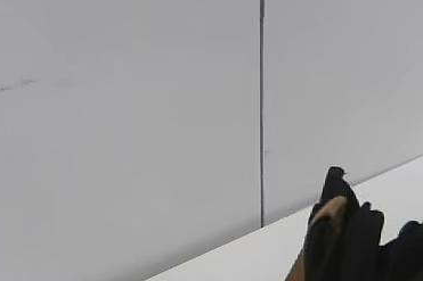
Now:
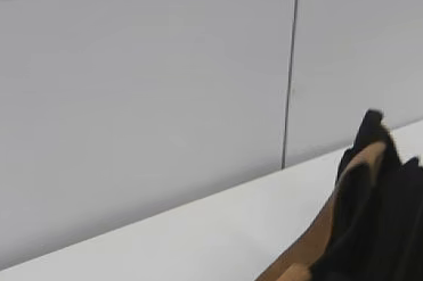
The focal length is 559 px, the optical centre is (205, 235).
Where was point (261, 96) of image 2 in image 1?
[235, 160]
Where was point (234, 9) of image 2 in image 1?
[202, 85]
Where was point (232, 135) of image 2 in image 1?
[210, 199]
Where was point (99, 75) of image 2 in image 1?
[79, 155]
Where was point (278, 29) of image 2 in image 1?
[245, 98]
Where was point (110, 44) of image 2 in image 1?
[87, 126]
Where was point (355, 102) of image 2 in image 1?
[324, 157]
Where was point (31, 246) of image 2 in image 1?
out of view
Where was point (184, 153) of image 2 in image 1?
[165, 219]
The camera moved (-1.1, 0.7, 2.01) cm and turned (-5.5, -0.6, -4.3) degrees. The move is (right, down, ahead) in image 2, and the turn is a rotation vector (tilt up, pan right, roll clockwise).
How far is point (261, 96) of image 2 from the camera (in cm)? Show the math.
In image 1: (235, 160)
Lens distortion: small
With the camera's turn undone = (235, 160) rotated by (5.5, 0.6, 4.3) degrees = (249, 107)
Disparity in x = 249 - 261 = -12 px
Pixels from centre = 249 - 205 = 44 px
Depth = (focal length * move right - pixels from centre * move ahead) / disparity = (559 * (-1.1) - 44 * 2.01) / (-12) = (-614.9 - 88.44) / (-12) = -703.34 / (-12) = 58.6 cm
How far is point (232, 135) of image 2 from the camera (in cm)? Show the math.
In image 1: (210, 199)
Lens distortion: small
With the camera's turn undone = (210, 199) rotated by (5.5, 0.6, 4.3) degrees = (221, 145)
Disparity in x = 221 - 232 = -11 px
Pixels from centre = 221 - 205 = 16 px
Depth = (focal length * move right - pixels from centre * move ahead) / disparity = (559 * (-1.1) - 16 * 2.01) / (-11) = (-614.9 - 32.16) / (-11) = -647.06 / (-11) = 58.8 cm
